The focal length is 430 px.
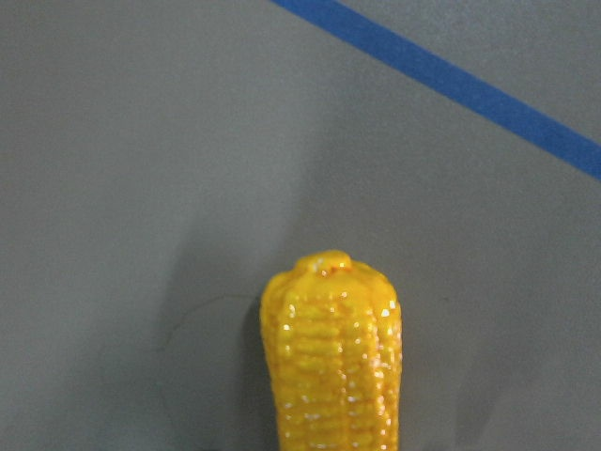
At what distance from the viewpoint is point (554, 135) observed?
0.15 metres

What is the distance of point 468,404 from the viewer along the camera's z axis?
6.18 inches

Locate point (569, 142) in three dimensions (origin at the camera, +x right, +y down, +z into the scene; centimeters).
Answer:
(9.1, -2.8, 14.6)

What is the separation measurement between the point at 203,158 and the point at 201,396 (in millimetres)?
87

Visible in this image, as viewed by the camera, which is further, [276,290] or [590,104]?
[590,104]

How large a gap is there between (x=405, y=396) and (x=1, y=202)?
16.1 cm

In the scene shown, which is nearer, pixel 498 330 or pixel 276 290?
pixel 276 290

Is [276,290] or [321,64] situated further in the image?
[321,64]

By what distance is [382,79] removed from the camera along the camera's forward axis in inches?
5.74

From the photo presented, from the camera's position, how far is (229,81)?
0.484 feet

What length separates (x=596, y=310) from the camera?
152 mm

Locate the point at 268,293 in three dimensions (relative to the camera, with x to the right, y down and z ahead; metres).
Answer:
(-0.010, 0.021, 0.128)

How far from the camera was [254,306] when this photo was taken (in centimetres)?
15.5

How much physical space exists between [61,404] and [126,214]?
0.08m

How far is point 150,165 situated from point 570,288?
153mm

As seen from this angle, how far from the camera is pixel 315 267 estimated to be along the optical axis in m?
0.12

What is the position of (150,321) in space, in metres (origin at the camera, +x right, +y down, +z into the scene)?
(-0.054, 0.036, 0.157)

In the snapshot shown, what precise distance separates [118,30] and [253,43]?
0.151 feet

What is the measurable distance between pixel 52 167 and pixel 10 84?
3.2 cm

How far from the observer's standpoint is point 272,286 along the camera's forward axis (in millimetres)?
128

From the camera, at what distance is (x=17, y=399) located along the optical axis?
162 mm
